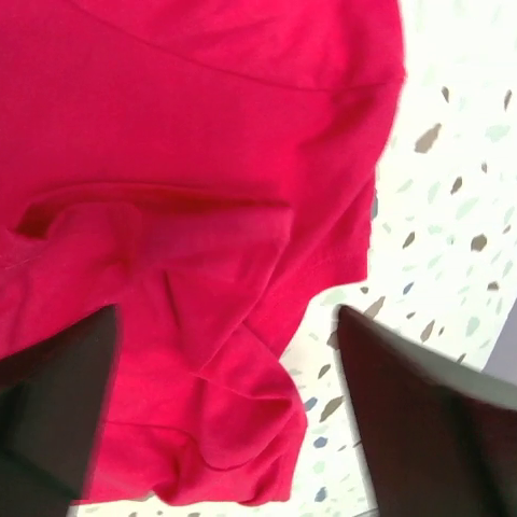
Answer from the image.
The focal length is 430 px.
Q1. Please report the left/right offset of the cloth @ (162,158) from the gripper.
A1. Laterally, the cloth @ (162,158) lies away from the gripper tips by 2.9 cm to the left.

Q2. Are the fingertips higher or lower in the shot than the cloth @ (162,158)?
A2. In the shot, the fingertips appear lower than the cloth @ (162,158).

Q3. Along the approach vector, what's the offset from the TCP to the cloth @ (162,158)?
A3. The forward distance from the fingertips along the gripper's pointing direction to the cloth @ (162,158) is 7.8 cm.

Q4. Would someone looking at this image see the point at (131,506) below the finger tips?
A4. Yes.

